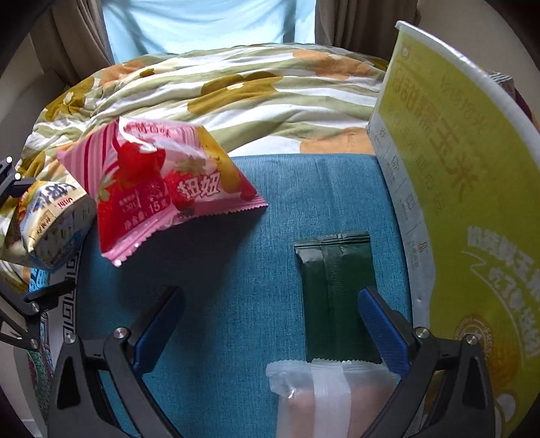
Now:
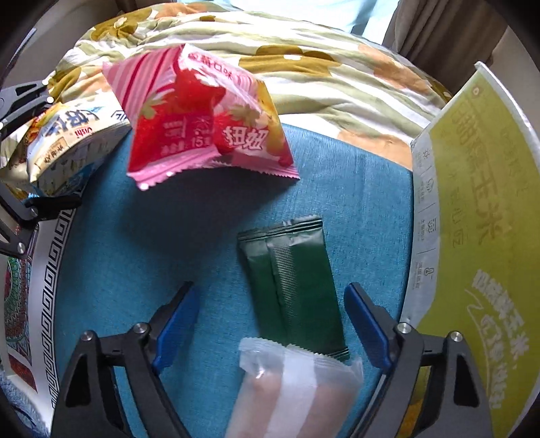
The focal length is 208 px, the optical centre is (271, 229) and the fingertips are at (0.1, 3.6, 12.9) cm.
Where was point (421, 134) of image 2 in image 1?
[372, 116]
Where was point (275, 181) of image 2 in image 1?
[246, 215]
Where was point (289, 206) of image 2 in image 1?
[265, 234]
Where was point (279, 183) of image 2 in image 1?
[250, 215]
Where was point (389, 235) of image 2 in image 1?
[373, 226]
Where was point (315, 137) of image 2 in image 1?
[272, 160]
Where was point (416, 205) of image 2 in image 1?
[390, 187]
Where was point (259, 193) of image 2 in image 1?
[234, 231]
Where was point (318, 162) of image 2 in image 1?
[281, 182]
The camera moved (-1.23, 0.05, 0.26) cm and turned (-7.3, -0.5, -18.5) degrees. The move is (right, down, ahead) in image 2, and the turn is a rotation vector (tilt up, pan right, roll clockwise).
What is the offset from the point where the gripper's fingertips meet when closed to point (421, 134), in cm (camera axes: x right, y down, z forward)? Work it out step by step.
Match in image 1: (372, 116)
Lens distortion: too large to triangulate
Estimated depth ≈ 14.0 cm
Right of the camera ≈ 13.9 cm
Down from the camera ≈ -8.9 cm
From the fingertips = (right, down, depth) − fingertips = (13.9, -8.9, 14.0) − (0.1, 3.6, 12.9) = (13.8, -12.5, 1.1) cm
Between the fingers? no
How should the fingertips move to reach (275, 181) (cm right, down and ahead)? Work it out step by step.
Match in image 1: (246, 215)
Lens distortion: small
Without the rotation = (246, 215) rotated by (7.3, 0.5, 18.5) degrees = (257, 181)
Disparity in x = 257 − 275 = -18 px
Pixels from centre = 257 − 271 = -14 px
Depth = (focal length × move right − pixels from centre × move ahead) ÷ disparity = (208 × (-1.23) − (-14) × 0.26) ÷ (-18) = (-255.84 − (-3.64)) ÷ (-18) = -252.2 ÷ (-18) = 14.0 cm
Right of the camera = (x − centre x) × depth ÷ focal length = (275 − 271) × 14.0 ÷ 208 = 0.3 cm
Down from the camera = (y − centre y) × depth ÷ focal length = (181 − 229) × 14.0 ÷ 208 = -3.2 cm
From the fingertips = (right, down, depth) − fingertips = (0.3, -3.2, 14.0) − (0.1, 3.6, 12.9) = (0.2, -6.8, 1.1) cm
Between the fingers? no
